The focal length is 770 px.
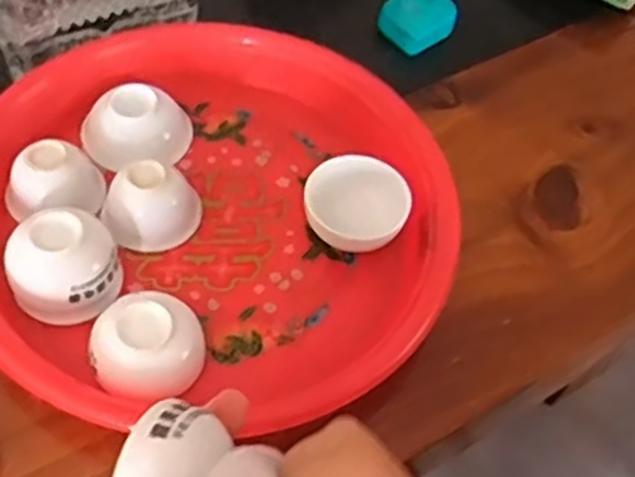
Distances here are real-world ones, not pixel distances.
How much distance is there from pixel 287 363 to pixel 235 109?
173 mm

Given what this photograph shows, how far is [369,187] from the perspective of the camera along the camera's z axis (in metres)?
0.405

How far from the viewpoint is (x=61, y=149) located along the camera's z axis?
39.5 centimetres

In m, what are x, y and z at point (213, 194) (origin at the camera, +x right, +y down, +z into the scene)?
(-0.058, -0.024, 0.424)

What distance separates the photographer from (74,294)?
35.6 cm

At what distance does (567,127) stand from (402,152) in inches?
4.83

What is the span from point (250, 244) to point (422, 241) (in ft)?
0.295

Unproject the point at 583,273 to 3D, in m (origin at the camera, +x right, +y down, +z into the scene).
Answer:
(0.143, 0.020, 0.424)

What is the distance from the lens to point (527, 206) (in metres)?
0.443

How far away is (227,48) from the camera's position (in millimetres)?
461

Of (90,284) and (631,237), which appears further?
(631,237)

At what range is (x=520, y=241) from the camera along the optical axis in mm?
428

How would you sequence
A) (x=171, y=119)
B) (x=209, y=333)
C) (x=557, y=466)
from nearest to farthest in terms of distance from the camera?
(x=209, y=333) < (x=171, y=119) < (x=557, y=466)

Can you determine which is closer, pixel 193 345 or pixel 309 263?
pixel 193 345

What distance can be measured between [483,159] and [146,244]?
200mm

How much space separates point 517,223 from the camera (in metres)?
0.435

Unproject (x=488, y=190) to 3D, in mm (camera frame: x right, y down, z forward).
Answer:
(96, -26, 443)

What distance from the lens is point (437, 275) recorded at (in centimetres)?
38.3

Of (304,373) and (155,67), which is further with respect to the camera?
(155,67)

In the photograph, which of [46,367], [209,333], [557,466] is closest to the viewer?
[46,367]

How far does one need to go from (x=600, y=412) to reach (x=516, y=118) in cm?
88.4

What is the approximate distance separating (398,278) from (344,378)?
0.066m

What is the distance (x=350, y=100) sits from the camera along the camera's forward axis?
455mm
